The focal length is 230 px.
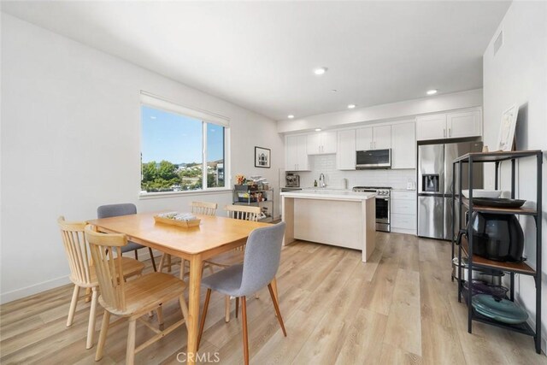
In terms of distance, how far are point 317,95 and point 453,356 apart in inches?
149

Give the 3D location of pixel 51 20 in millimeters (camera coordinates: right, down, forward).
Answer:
(-2131, -1552, 2172)

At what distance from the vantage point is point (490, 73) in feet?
8.36

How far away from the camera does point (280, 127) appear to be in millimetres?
5930

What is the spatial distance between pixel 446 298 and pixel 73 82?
4.42 meters

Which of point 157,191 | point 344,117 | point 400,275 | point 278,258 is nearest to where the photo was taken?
point 278,258

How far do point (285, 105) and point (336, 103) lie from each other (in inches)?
40.4

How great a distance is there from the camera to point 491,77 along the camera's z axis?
253 cm

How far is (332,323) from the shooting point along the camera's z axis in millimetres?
1794

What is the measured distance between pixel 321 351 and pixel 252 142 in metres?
4.18

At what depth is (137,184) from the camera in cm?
302

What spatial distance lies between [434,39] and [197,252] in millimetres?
3138

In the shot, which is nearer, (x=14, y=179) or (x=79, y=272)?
(x=79, y=272)

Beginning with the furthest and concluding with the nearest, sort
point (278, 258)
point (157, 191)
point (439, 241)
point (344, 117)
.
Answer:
point (344, 117), point (439, 241), point (157, 191), point (278, 258)

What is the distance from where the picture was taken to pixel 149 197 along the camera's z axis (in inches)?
124

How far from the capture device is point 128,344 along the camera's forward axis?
1240 millimetres

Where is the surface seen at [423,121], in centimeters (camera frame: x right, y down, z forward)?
(286, -116, 431)

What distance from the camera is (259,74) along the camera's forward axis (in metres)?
3.29

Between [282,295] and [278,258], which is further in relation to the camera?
[282,295]

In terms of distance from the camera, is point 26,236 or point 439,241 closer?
point 26,236

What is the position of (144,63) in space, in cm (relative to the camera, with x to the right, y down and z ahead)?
(-170, -156, 297)

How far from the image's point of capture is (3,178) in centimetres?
207

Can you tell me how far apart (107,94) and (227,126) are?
2036mm
